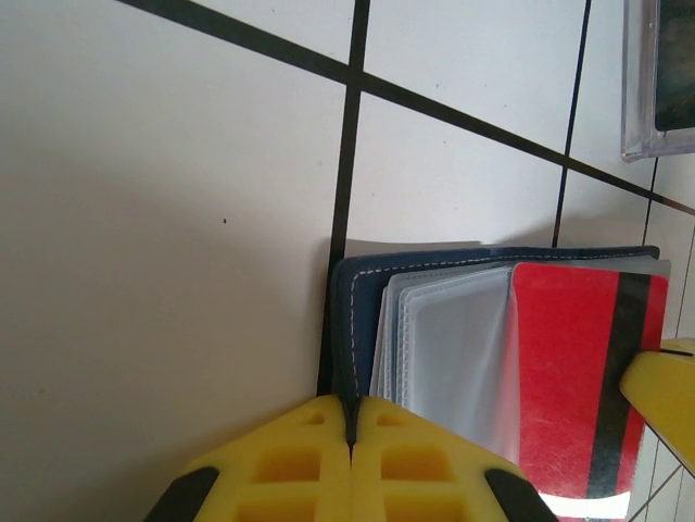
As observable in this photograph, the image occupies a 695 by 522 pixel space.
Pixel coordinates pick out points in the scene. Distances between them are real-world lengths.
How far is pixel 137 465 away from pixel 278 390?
2.7cm

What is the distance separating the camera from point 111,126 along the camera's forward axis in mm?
61

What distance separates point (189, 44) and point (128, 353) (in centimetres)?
4.9

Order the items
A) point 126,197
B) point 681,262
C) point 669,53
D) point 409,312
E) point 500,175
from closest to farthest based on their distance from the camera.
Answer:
point 126,197 < point 409,312 < point 500,175 < point 669,53 < point 681,262

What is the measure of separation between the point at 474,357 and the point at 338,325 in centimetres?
4.3

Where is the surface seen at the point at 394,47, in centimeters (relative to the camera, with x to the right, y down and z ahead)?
(1.1, -4.7, 9.3)

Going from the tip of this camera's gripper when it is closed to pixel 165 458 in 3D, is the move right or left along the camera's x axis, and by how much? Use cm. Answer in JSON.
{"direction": "left", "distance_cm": 3.2}

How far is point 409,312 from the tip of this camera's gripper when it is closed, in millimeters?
27

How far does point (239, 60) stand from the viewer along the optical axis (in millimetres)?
71

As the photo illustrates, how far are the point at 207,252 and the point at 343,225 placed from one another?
30 mm

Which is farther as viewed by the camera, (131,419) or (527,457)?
(527,457)

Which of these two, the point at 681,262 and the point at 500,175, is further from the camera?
the point at 681,262

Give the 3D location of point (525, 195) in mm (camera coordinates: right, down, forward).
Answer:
(57, -22, 136)

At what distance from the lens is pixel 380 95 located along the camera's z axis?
92 millimetres

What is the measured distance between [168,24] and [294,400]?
7.0 cm

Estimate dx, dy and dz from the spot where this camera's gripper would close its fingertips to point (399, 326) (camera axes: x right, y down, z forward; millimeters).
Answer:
(10, -20, 0)

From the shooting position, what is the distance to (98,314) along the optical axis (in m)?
0.063

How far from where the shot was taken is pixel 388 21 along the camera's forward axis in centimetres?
9.1

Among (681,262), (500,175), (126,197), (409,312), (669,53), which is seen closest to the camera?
(126,197)

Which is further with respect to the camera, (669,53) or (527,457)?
(669,53)

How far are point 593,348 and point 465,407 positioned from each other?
0.165 ft

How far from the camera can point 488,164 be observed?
0.121 m

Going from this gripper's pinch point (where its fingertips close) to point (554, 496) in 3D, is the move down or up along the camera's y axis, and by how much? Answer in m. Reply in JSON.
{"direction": "down", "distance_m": 0.040}

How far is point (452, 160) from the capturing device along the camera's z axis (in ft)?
0.362

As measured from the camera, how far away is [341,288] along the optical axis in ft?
0.291

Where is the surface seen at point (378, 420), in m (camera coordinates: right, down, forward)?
(0.006, 0.029, 0.081)

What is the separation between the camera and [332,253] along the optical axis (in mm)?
89
